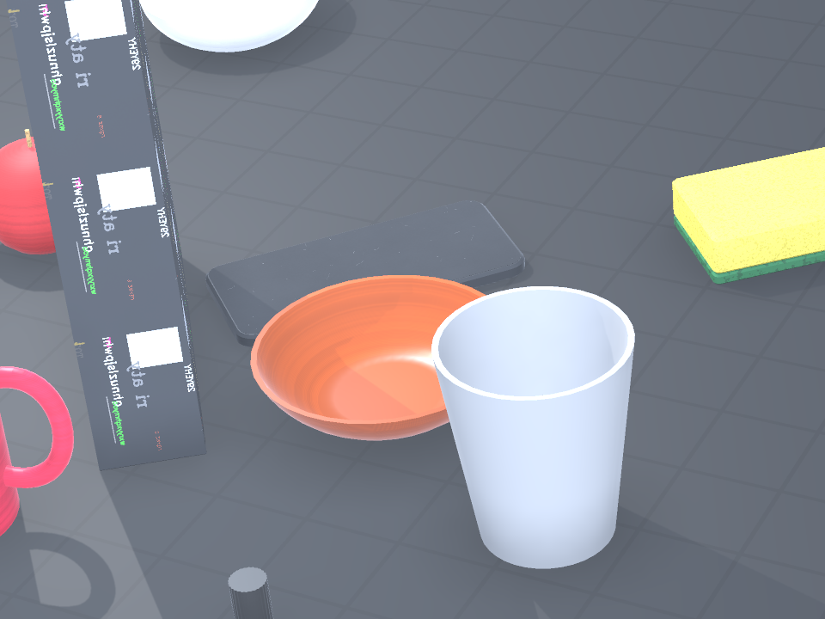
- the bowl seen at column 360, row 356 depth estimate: 4.3 ft
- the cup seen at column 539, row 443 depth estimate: 3.6 ft
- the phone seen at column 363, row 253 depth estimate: 4.5 ft
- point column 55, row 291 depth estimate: 4.6 ft
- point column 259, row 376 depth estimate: 4.1 ft
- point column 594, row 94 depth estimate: 5.0 ft
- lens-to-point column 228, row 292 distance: 4.5 ft
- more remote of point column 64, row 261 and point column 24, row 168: point column 24, row 168
